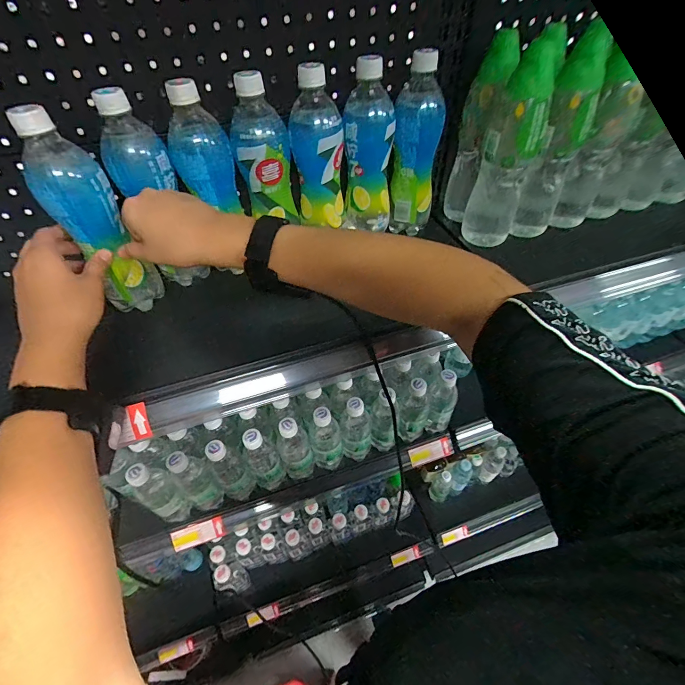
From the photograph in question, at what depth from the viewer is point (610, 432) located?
0.959 feet

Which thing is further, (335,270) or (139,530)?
(139,530)

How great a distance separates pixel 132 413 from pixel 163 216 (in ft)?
0.683

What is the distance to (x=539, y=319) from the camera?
0.274 meters

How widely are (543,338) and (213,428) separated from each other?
542 millimetres

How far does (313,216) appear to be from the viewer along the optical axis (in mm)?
488

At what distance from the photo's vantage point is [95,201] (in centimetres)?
36.2

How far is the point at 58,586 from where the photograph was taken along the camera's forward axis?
0.704ft

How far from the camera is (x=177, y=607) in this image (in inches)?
39.50

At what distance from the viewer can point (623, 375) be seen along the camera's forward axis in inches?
9.43

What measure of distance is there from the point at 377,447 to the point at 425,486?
1.886ft

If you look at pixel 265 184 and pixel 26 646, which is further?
pixel 265 184

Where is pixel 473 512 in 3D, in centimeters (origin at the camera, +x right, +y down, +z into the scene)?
(43.0, 56.0, 113.7)

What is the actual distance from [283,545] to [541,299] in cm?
100.8

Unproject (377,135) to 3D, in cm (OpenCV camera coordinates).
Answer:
(4.4, -26.1, 43.7)

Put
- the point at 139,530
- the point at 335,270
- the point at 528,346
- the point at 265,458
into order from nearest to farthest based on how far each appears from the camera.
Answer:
the point at 528,346 < the point at 335,270 < the point at 265,458 < the point at 139,530

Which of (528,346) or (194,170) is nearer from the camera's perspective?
(528,346)

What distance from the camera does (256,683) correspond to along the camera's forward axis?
3.817ft

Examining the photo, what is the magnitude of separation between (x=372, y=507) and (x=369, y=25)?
3.499 feet

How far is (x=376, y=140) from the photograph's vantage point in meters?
0.441

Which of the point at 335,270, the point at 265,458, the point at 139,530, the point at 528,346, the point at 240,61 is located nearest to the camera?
the point at 528,346

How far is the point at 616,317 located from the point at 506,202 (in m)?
0.438

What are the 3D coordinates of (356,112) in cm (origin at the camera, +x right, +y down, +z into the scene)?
(1.7, -28.7, 43.2)
